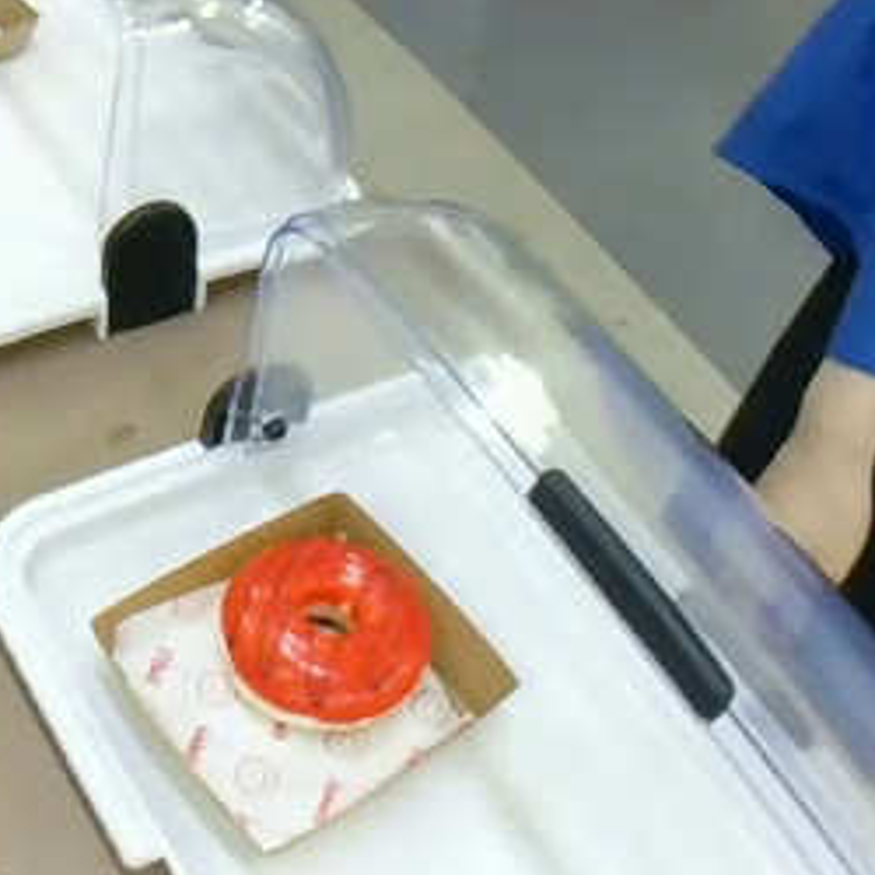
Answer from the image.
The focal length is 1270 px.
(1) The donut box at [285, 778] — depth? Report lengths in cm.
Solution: 53.0 cm
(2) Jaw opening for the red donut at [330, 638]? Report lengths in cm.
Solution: 8.8 cm
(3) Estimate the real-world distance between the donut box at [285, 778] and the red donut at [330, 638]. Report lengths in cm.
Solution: 6.2 cm
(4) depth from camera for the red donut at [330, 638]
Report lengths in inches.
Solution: 21.2 in
